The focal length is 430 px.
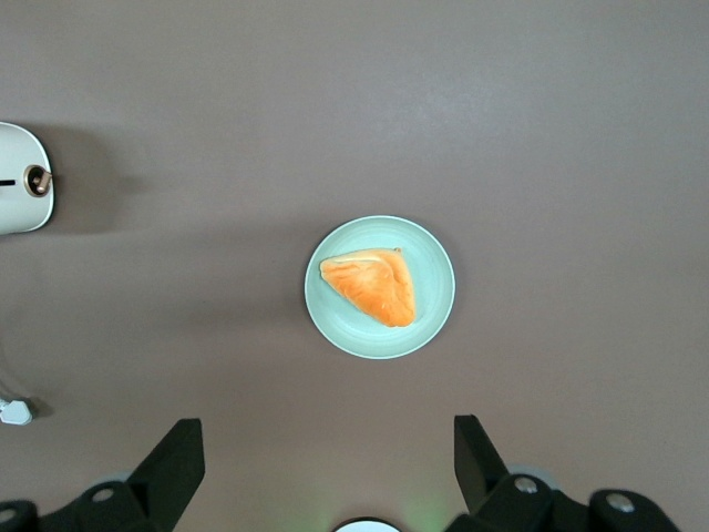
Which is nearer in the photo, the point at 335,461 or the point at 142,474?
the point at 142,474

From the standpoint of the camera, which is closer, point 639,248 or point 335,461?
point 639,248

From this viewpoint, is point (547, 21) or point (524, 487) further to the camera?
point (547, 21)

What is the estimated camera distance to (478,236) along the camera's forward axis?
57.6 centimetres

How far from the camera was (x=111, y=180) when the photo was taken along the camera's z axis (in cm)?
56.0

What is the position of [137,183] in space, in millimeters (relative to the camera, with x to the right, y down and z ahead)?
(-293, -111, 562)

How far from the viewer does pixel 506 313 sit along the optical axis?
60.2 cm

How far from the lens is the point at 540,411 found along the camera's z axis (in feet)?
2.096

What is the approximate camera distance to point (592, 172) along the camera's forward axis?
0.555 metres

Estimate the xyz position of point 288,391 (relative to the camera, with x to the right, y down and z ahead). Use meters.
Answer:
(-0.105, 0.185, 0.632)

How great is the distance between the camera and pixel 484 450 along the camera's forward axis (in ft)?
0.371

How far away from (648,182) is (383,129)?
0.356m

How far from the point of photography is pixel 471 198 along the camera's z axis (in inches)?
22.21

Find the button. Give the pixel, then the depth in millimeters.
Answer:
(39, 181), 522 millimeters

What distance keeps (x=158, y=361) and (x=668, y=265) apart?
2.414 feet

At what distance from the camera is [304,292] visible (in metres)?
0.595

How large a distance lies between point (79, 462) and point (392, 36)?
0.775 m

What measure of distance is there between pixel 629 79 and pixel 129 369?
787 mm
